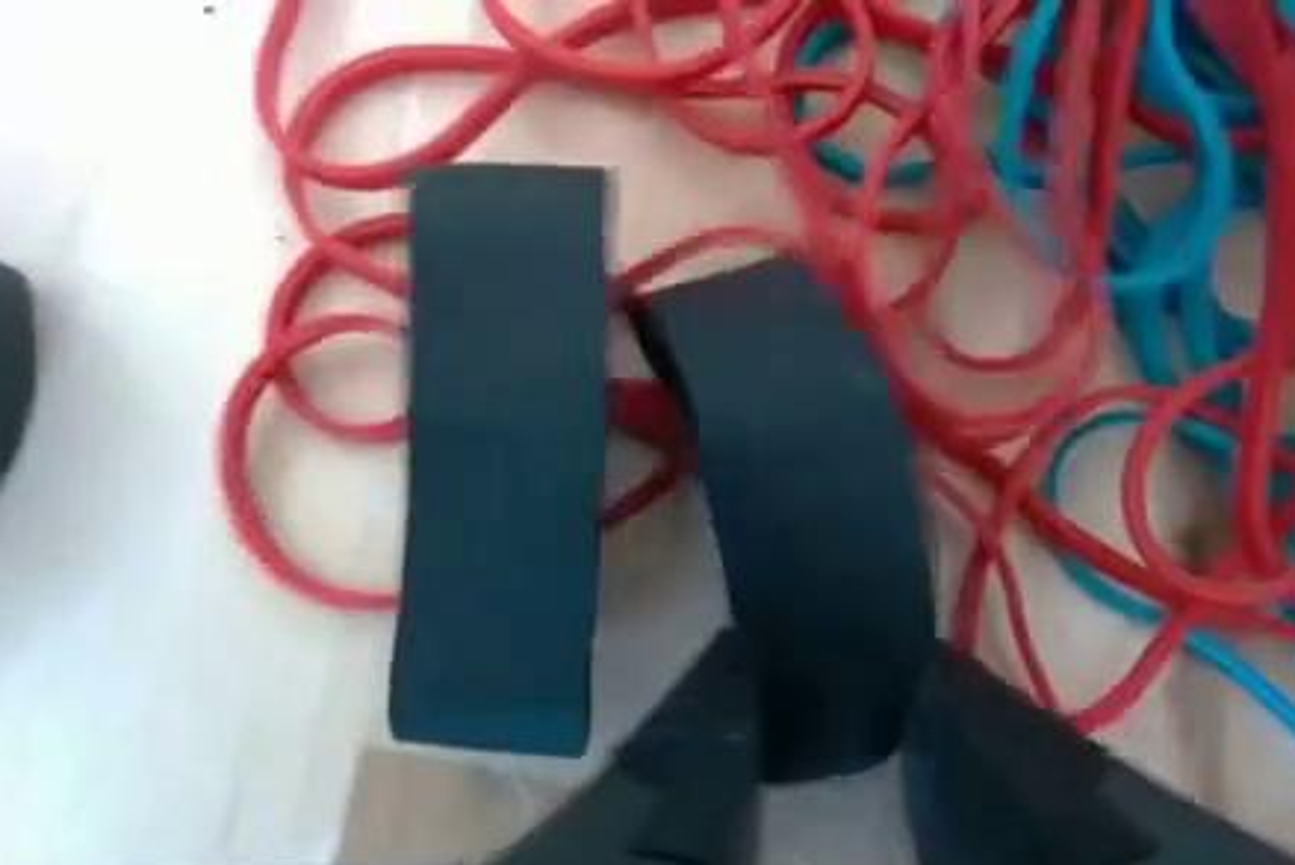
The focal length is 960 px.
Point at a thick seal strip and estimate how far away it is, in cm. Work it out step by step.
Pixel: (505, 417)
Edge pixels: (489, 748), (515, 167)
Size in pixels = sqrt((515 - 489)^2 + (748 - 167)^2) = 582 px
Actual size: about 5.5 cm
Depth = focal length * actual size / size in pixels = 960 * 5.5 / 582 = 9.1 cm
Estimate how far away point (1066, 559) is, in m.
0.11
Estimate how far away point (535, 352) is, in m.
0.09
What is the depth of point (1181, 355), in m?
0.11
